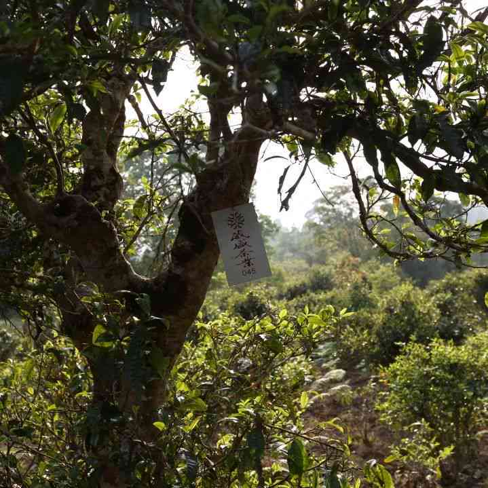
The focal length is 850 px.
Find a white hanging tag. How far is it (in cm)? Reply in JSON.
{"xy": [241, 244], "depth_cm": 148.9}
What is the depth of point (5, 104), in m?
1.076
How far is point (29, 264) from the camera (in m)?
1.731
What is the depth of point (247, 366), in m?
1.743
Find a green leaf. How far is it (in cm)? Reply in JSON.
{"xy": [431, 43], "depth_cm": 129.5}
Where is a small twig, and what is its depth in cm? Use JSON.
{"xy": [48, 146], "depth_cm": 139.5}
